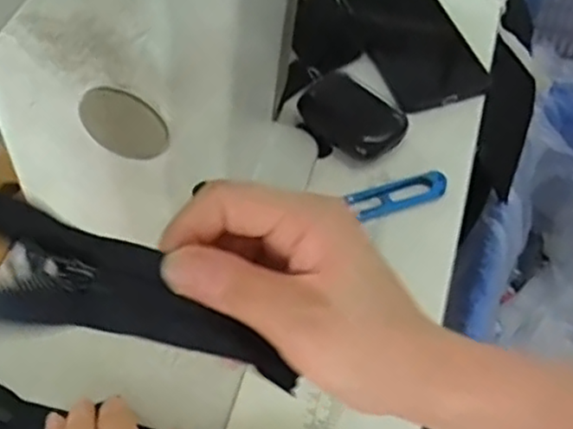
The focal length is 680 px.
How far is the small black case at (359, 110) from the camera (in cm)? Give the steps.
Edge pixels: (305, 89), (392, 149)
True size ≈ 8.2 cm
Size in the image = √((392 - 305)² + (149 - 89)²) = 106 px
Distance = focal length × true size / size in the image = 680 × 8.2 / 106 = 52.6 cm
